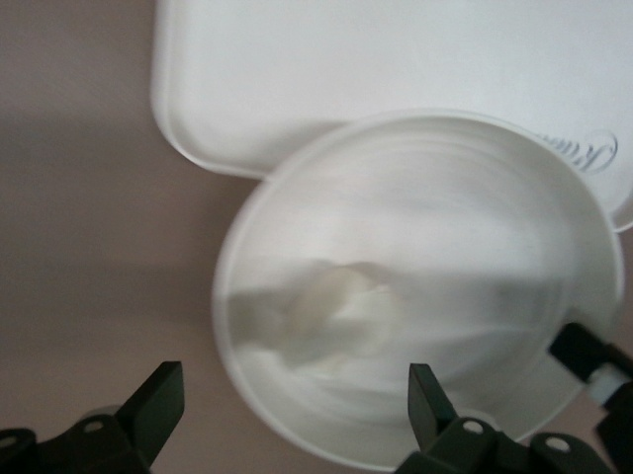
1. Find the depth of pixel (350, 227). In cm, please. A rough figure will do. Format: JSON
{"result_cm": 24}
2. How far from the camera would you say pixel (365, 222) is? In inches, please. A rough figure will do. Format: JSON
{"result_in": 9}
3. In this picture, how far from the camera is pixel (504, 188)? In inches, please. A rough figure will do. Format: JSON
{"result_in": 9}
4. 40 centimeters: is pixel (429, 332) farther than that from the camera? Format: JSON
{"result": false}
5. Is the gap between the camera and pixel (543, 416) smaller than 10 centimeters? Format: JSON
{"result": false}
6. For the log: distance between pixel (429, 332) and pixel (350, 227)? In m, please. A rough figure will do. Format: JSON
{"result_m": 0.09}
